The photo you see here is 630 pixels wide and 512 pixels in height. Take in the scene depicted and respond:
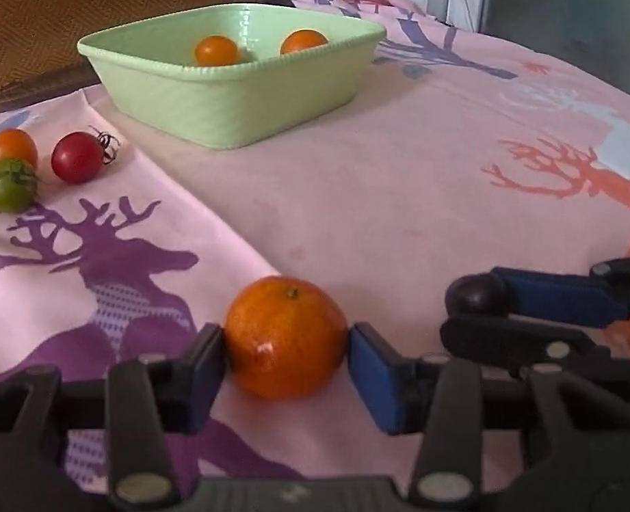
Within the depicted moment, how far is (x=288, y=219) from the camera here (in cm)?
22.8

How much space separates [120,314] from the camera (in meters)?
0.174

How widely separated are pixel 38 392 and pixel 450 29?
1.750ft

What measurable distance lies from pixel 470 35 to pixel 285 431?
1.631 ft

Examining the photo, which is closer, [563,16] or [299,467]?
[299,467]

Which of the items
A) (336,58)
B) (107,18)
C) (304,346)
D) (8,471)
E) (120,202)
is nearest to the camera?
(8,471)

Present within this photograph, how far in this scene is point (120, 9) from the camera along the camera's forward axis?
1.443 feet

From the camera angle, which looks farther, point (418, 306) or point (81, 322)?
point (418, 306)

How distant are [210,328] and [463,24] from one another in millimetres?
658

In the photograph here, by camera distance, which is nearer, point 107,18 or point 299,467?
point 299,467

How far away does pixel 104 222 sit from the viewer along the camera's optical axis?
0.720 feet

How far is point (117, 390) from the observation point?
0.087 m

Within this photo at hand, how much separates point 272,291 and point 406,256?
0.281 feet

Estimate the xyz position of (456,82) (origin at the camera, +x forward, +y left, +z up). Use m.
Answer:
(0.389, -0.117, 0.140)

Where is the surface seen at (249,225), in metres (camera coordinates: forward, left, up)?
(0.223, 0.029, 0.013)

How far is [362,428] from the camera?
15.0cm

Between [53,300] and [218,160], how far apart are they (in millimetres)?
126

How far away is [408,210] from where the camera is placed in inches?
9.44

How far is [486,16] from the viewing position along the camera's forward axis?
0.628 metres

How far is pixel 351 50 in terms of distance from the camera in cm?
29.1

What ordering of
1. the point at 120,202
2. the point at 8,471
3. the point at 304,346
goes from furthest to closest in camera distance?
the point at 120,202
the point at 304,346
the point at 8,471

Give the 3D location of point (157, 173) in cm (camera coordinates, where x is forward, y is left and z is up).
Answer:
(24.9, 8.0, 4.2)

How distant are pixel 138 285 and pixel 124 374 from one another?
3.89 inches
